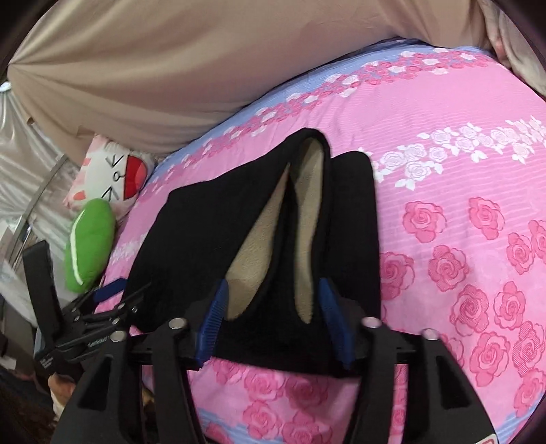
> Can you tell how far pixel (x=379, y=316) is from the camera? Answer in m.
0.12
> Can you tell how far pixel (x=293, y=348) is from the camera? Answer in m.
0.13
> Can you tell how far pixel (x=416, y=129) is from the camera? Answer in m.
0.18
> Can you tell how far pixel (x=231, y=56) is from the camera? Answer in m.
0.33
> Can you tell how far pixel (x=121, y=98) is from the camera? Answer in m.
0.41
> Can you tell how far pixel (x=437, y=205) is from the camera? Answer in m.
0.13
